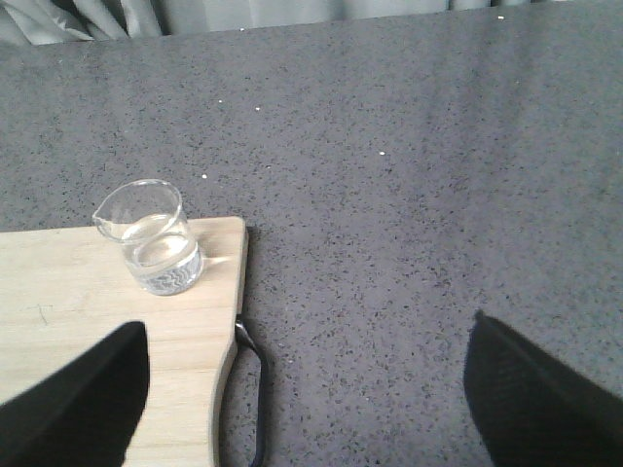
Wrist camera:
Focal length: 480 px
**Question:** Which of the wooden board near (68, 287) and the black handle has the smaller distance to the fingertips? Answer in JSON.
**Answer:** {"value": "black handle"}

